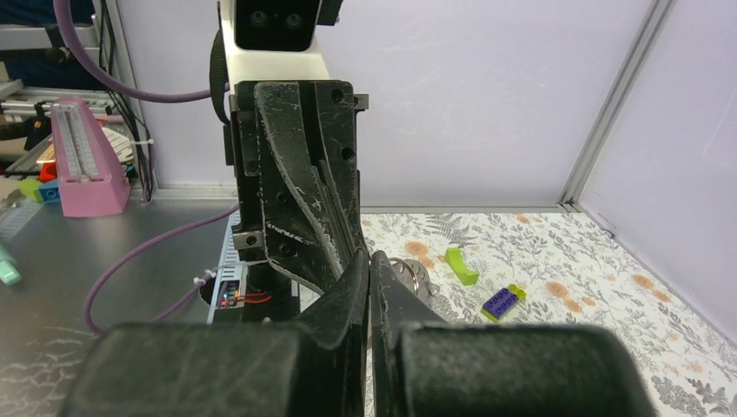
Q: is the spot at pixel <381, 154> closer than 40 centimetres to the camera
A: no
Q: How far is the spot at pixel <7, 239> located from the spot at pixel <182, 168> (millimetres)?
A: About 301 millimetres apart.
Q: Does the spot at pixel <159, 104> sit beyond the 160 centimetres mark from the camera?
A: no
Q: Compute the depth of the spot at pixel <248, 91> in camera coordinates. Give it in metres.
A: Roughly 0.194 metres from the viewpoint.
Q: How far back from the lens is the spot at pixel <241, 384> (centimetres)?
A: It's 3.0 centimetres away.
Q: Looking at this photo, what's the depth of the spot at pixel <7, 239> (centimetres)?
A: Close to 61.9 centimetres.
